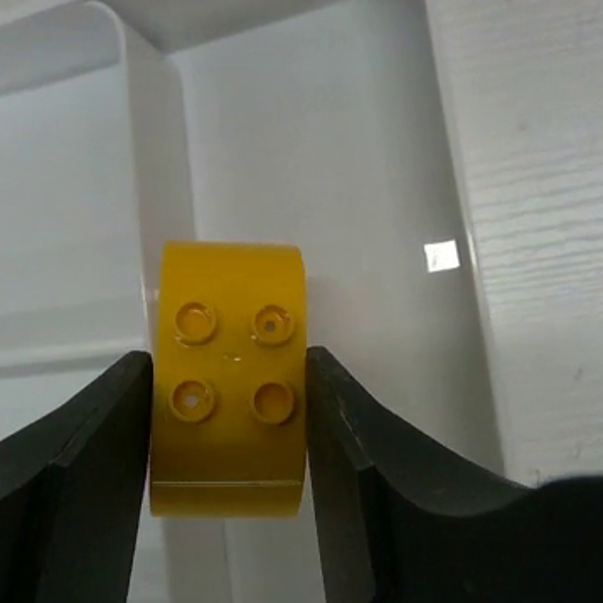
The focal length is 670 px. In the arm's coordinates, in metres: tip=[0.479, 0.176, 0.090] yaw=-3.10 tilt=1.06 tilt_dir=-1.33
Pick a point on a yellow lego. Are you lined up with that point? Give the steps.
Yellow lego: at (228, 400)
Where the gripper would land, going straight down: (227, 363)
Error right in the picture: about 0.004 m
Error up in the picture: about -0.007 m
Picture right, in the arm's axes = (cos(yaw), sin(yaw)) = (cos(-3.10), sin(-3.10)) = (-0.999, -0.042)
Picture up, in the arm's axes = (-sin(yaw), cos(yaw)) = (0.042, -0.999)
Move = error right * picture right + error up * picture up = 0.004 * (-0.999, -0.042) + (-0.007) * (0.042, -0.999) = (-0.004, 0.007) m
Target = tip + move = (0.479, 0.176) + (-0.004, 0.007) = (0.475, 0.183) m
Length of the move = sqrt((-0.004)^2 + 0.007^2) = 0.008 m
Lined up (within 0.02 m)? 0.008 < 0.02, so yes
